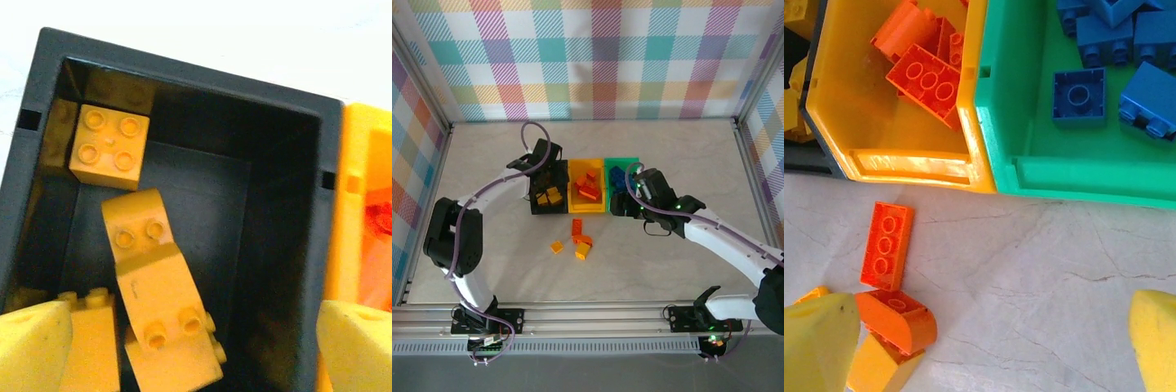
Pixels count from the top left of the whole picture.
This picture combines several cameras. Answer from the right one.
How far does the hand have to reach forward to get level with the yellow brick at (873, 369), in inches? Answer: 3 in.
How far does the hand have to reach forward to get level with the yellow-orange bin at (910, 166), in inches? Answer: 6 in.
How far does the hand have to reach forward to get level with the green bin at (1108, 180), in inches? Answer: 4 in.
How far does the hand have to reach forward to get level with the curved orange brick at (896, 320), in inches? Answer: 4 in.
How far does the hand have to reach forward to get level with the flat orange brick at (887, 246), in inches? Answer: 6 in.
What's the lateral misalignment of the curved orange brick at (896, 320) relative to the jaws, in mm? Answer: 62 mm left.
